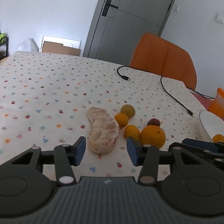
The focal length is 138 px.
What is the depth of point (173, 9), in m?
1.221
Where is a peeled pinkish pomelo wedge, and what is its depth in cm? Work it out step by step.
Position in the image: (103, 131)
Edges: (89, 131), (119, 129)
Apparent size = sqrt((119 - 89)^2 + (131 - 129)^2) = 30 px
True size: about 4.3 cm
Distance from the camera = focal length * true size / apparent size = 138 * 4.3 / 30 = 19.8 cm
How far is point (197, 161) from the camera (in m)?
0.068
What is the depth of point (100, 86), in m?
0.313
